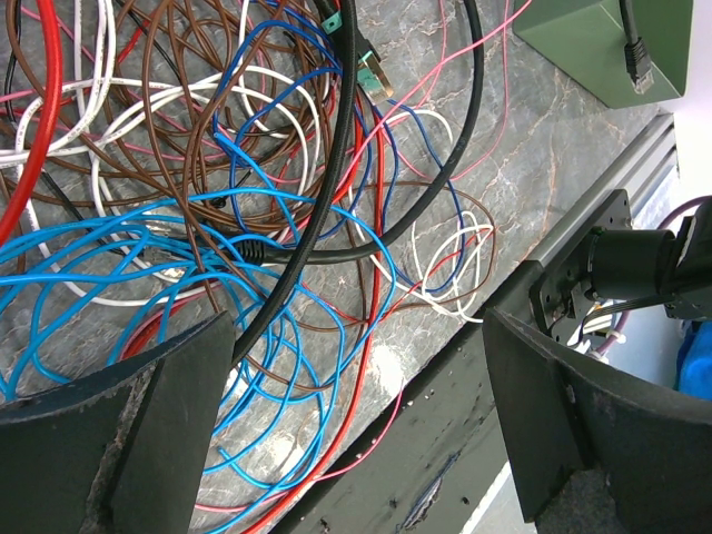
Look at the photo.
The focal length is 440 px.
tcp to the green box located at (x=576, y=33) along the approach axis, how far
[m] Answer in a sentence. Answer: The approach depth from the fingertips to the green box located at (x=576, y=33) is about 0.244 m.
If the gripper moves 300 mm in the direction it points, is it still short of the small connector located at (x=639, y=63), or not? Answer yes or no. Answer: no
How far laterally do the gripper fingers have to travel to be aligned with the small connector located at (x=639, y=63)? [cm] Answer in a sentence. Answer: The sideways correction needed to align the end effector with the small connector located at (x=639, y=63) is 20.8 cm to the right.
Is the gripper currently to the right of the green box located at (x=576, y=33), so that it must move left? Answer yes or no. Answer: no
